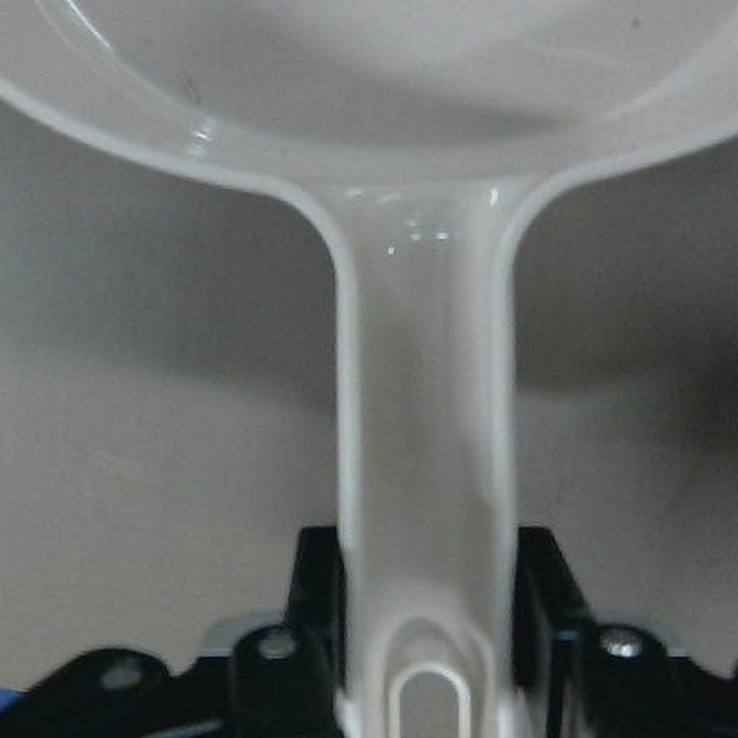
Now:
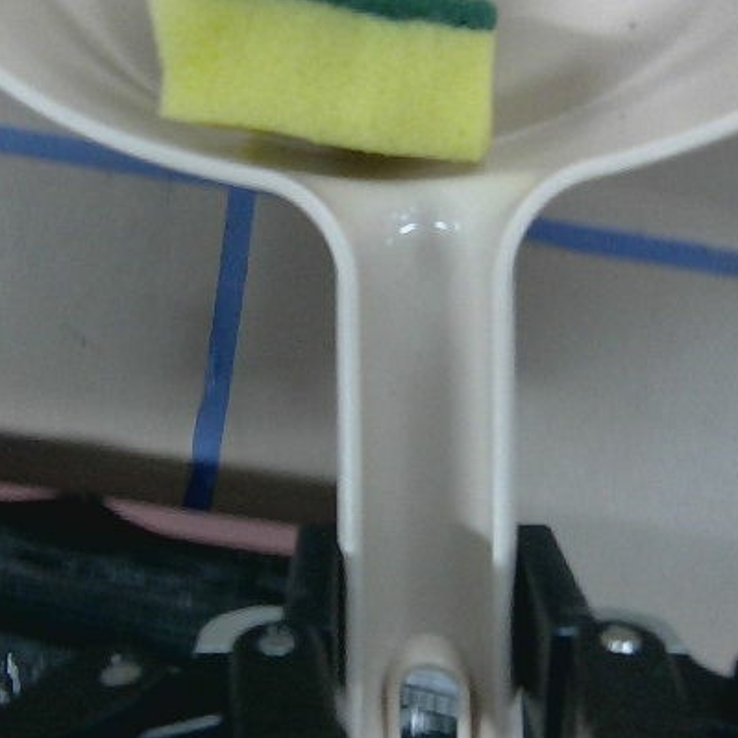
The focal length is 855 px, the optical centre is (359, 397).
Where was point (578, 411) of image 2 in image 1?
out of view
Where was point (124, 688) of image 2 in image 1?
on the gripper
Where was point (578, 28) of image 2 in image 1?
out of view
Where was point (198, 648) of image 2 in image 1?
on the gripper
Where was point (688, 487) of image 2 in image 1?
out of view
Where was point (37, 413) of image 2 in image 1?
out of view
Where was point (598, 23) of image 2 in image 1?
out of view
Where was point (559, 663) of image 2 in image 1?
on the gripper
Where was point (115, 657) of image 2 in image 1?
on the gripper
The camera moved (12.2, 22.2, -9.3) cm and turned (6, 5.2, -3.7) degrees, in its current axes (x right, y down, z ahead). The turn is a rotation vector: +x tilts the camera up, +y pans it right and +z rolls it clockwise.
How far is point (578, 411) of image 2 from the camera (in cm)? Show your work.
Match in image 1: out of view, so can't triangulate
Estimated depth ≈ 32.2 cm
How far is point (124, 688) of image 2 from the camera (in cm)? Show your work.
Match in image 1: it moves with the camera, so can't triangulate
Estimated depth ≈ 10.1 cm
